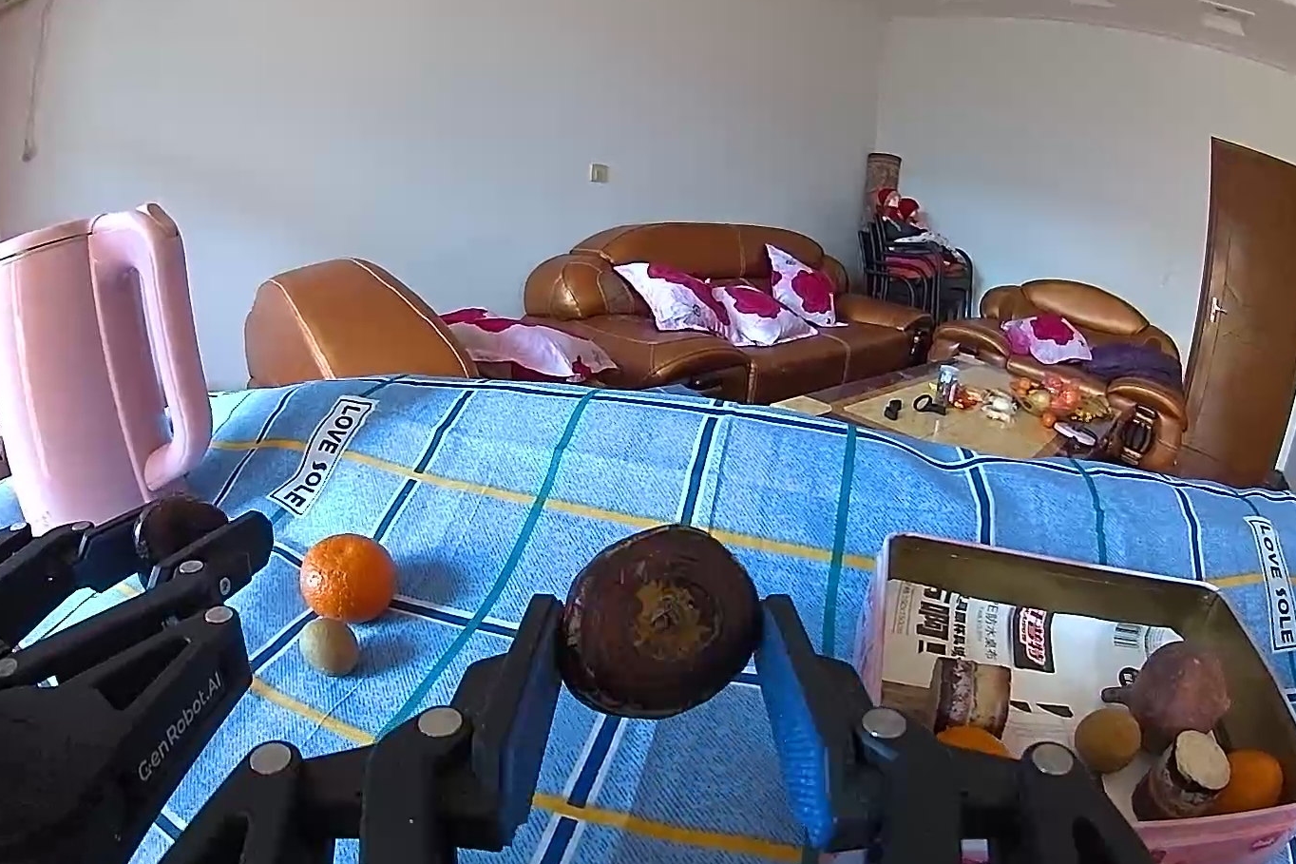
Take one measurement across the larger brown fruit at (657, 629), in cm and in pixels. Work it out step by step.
Physical span: about 3.6 cm
Edges: (625, 539), (687, 710)
Span in pixels = sqrt((687 - 625)^2 + (710 - 539)^2) = 182 px
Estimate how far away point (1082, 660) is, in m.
0.217
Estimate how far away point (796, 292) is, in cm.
288.1
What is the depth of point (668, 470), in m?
0.316
